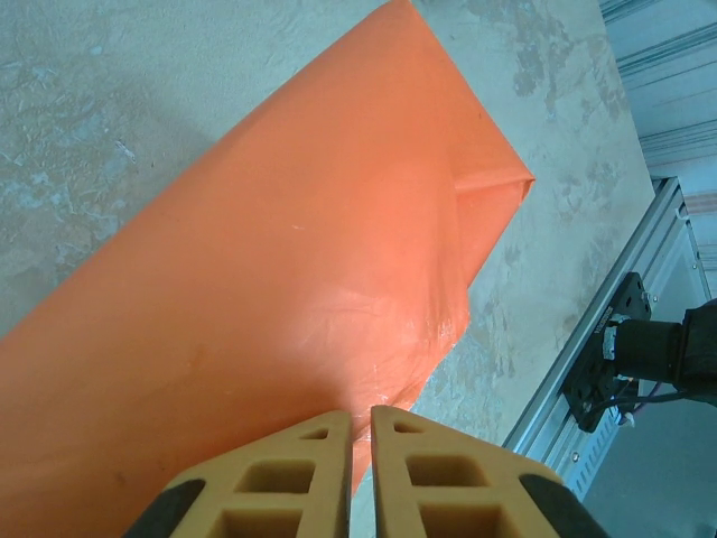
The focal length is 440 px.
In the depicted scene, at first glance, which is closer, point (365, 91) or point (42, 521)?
point (42, 521)

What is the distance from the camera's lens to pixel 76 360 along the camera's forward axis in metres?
0.069

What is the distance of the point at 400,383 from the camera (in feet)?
0.327

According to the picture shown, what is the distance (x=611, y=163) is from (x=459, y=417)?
0.364m

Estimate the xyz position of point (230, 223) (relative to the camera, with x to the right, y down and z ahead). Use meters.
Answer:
(-0.023, -0.008, 0.081)

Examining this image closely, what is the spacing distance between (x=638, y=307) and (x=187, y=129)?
1.732 ft

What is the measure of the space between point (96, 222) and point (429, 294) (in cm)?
16.9

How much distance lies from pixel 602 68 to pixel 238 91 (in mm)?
456

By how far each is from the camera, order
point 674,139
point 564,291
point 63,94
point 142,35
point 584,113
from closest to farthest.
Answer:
1. point 63,94
2. point 142,35
3. point 564,291
4. point 584,113
5. point 674,139

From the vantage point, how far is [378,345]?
0.096 metres

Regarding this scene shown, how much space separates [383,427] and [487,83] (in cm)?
36.5

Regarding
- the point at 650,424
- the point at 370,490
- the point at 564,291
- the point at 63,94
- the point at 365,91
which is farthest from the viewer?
the point at 650,424

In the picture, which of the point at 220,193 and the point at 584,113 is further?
the point at 584,113

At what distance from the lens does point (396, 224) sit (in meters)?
0.098

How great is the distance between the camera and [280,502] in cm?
5.9

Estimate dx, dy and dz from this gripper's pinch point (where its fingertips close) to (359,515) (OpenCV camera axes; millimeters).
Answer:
(2, 127, 187)

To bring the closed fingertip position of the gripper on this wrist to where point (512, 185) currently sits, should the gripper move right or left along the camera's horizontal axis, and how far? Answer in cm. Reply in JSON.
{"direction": "right", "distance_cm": 4.3}

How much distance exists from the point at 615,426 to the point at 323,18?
513 millimetres

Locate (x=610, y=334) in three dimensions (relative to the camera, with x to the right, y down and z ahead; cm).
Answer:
(26.8, 7.2, 45.3)

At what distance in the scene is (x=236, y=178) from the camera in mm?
84

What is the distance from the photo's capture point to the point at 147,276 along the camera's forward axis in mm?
74

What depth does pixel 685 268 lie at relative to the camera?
63.6cm

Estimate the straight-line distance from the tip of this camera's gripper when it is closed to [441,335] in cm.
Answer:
2.9

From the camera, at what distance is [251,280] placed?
0.081m

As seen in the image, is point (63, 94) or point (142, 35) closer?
point (63, 94)

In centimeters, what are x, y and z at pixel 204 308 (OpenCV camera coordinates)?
(-2.7, 0.8, 7.7)

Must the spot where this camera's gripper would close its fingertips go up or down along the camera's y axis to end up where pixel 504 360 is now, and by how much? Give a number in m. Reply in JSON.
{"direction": "down", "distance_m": 0.047}
